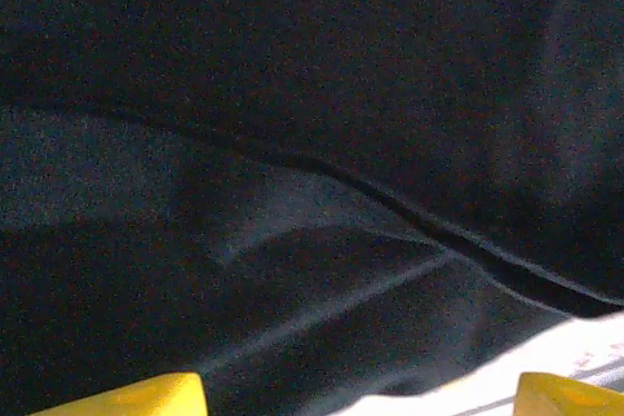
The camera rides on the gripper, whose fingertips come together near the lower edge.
Q: gripper has to go left to reach the black cloth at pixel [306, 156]? True or false?
A: True
Q: Estimate how much forward motion is left before the fingertips draw level with the black cloth.
A: Approx. 3.8 centimeters
Q: Work out whether, in its camera frame, the gripper shifts up or down to point straight at the black cloth.
A: Up
